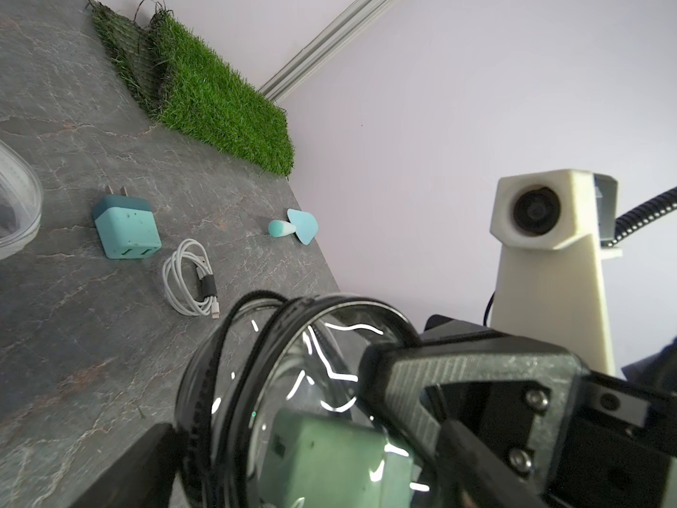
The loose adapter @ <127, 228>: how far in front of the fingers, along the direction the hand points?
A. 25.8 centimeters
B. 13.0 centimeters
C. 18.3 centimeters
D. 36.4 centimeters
C
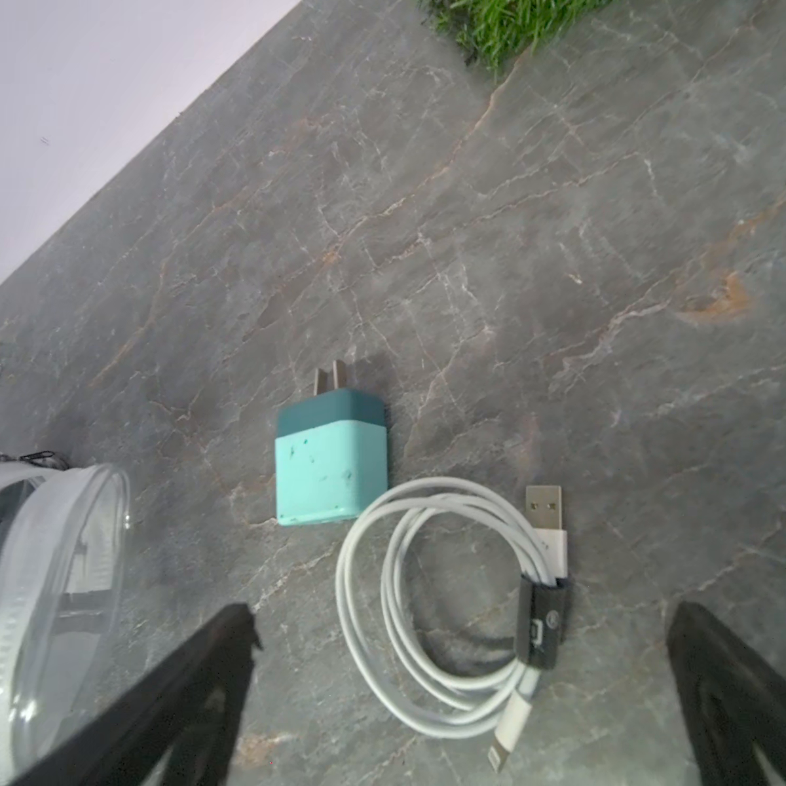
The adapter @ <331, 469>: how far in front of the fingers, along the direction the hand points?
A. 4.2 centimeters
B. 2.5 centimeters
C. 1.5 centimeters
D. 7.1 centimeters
D
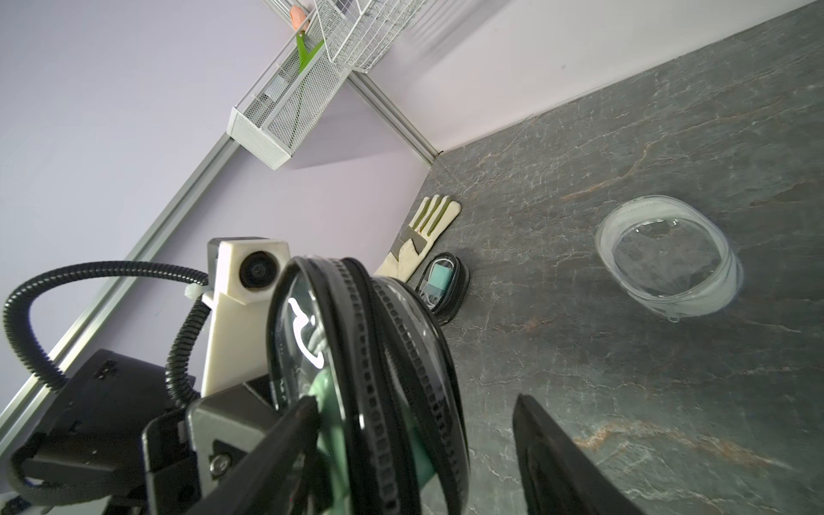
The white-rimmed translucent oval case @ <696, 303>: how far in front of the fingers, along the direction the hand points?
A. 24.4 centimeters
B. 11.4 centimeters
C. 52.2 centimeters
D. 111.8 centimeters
B
